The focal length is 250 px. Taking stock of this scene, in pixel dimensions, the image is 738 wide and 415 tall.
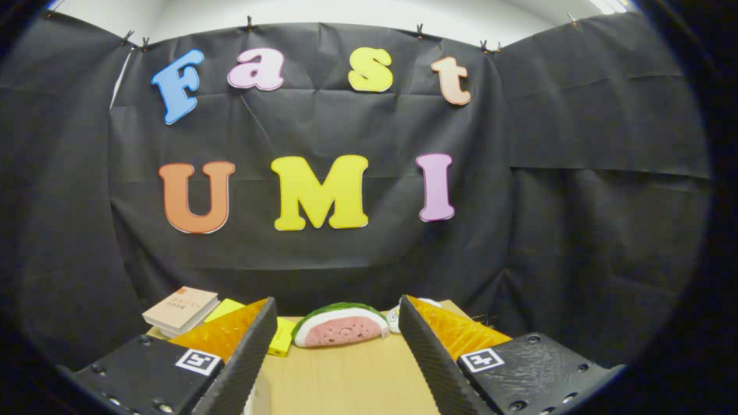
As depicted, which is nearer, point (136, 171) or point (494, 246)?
point (136, 171)

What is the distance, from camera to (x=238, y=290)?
0.828 m

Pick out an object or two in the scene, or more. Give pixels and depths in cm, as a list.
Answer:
- tan book [181,309]: 55.6 cm
- watermelon-slice shoe [341,327]: 64.1 cm

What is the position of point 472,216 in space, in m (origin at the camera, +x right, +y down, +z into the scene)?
(0.451, 0.051, 1.027)

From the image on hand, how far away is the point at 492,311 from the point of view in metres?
1.116

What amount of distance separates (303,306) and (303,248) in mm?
276

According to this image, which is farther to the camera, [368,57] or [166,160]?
[368,57]

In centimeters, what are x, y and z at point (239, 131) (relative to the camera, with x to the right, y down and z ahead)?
(-47.8, -32.3, 80.2)

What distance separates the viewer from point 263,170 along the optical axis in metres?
0.839

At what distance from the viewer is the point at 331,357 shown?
59.5 centimetres

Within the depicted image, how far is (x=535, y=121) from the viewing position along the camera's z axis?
86.2cm

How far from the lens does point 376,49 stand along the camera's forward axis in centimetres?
87.5

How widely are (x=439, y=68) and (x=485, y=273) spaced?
110.4 centimetres

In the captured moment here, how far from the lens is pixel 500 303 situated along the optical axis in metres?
1.063

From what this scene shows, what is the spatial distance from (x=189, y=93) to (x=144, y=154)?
1.178ft

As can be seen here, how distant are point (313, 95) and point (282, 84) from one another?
0.446ft

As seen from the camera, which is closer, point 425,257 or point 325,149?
point 325,149

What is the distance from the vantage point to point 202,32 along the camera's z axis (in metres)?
0.671
